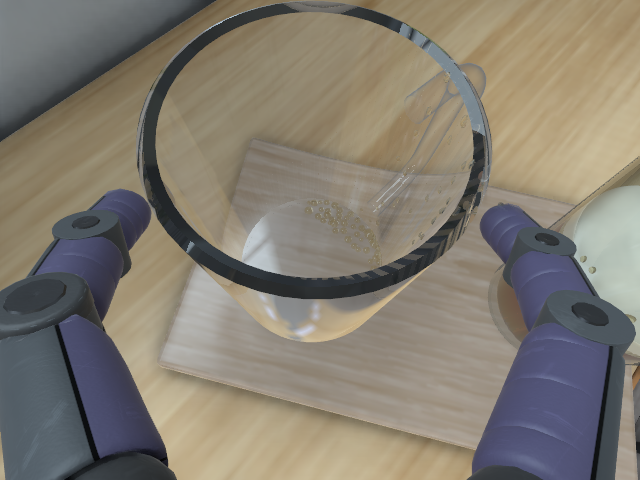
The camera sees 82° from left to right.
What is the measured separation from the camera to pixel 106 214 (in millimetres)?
113

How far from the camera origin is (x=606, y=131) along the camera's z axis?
281mm

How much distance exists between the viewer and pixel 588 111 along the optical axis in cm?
28.8

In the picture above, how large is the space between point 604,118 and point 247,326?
1.006 ft

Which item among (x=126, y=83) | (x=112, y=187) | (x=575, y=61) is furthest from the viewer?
(x=575, y=61)

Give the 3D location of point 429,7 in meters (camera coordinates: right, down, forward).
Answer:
(0.095, -0.203, 0.323)

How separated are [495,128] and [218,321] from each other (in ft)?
0.789

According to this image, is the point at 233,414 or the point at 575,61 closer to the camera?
the point at 233,414

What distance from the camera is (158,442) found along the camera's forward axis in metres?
0.061

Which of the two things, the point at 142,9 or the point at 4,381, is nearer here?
the point at 4,381

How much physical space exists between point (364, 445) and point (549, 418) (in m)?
0.164

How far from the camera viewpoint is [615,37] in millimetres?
317

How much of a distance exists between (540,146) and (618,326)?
23.5 centimetres

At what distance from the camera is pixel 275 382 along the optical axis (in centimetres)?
19.9

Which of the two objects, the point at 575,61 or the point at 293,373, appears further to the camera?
the point at 575,61

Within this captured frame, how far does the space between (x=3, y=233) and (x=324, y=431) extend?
236 millimetres

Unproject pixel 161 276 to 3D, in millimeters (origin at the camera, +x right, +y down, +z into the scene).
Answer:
(-99, 23, 232)

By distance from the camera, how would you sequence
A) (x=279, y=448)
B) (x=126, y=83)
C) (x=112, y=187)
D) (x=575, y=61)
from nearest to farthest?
(x=279, y=448) < (x=112, y=187) < (x=126, y=83) < (x=575, y=61)

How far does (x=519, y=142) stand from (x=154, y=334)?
283 mm

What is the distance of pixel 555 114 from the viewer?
0.286 m

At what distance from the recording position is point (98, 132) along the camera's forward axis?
26.7cm

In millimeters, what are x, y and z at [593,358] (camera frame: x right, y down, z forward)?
(54, 23, 73)

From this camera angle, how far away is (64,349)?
0.068m
